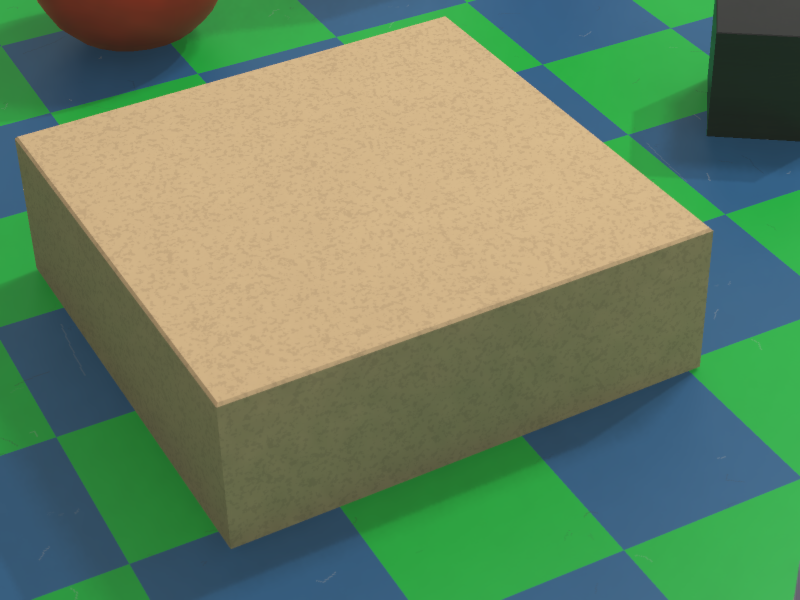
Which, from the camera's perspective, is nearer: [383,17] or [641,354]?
[641,354]

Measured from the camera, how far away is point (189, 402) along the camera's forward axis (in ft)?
1.589

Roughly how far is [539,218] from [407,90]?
8.4 centimetres

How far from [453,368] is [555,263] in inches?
1.66

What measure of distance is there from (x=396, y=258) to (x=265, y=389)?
6.5 centimetres

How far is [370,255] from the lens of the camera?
1.688 ft

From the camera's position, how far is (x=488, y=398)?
0.512m

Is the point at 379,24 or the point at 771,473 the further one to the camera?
the point at 379,24

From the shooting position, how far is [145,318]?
49.8 cm

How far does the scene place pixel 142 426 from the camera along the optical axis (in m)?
0.536

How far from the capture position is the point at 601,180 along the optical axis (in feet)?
1.783

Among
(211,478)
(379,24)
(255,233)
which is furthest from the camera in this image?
(379,24)

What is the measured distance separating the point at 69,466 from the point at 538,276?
0.472 ft

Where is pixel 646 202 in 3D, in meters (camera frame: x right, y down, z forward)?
(0.072, -0.028, 0.533)

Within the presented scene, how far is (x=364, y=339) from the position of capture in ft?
1.587

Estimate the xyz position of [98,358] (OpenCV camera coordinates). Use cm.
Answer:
(-9.2, 1.8, 56.2)

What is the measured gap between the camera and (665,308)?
530mm

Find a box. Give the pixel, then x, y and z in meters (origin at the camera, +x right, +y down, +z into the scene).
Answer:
(358, 269), at (-0.012, -0.008, 0.509)
